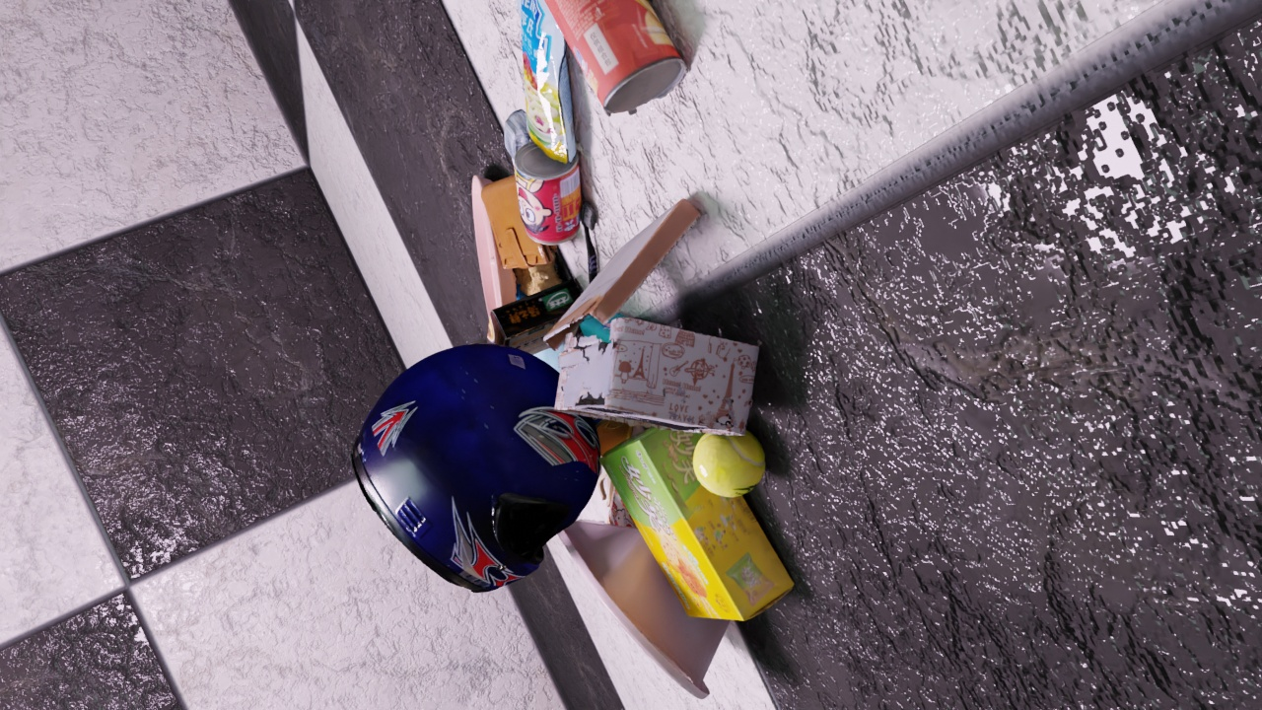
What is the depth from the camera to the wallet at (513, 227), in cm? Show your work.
Edge pixels: (499, 180), (529, 267)
Physical size across the view ≈ 10.8 cm
Size in the image = √((529 − 499)² + (267 − 180)²) = 92 px
Focal length ≈ 900 px
Depth = focal length × physical size ÷ size in the image = 900 × 10.8 ÷ 92 = 105.7 cm
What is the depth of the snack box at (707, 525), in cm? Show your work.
Edge pixels: (642, 431), (752, 618)
Physical size across the view ≈ 23.0 cm
Size in the image = √((752 − 642)² + (618 − 431)²) = 217 px
Depth = focal length × physical size ÷ size in the image = 900 × 23.0 ÷ 217 = 95.4 cm
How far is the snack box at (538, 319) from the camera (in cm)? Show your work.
Edge pixels: (490, 322), (581, 289)
Physical size across the view ≈ 11.7 cm
Size in the image = √((581 − 490)² + (322 − 289)²) = 97 px
Depth = focal length × physical size ÷ size in the image = 900 × 11.7 ÷ 97 = 108.6 cm
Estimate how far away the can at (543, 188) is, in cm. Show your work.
Edge pixels: (534, 143), (540, 243)
Physical size across the view ≈ 10.5 cm
Size in the image = √((540 − 534)² + (243 − 143)²) = 100 px
Depth = focal length × physical size ÷ size in the image = 900 × 10.5 ÷ 100 = 94.5 cm
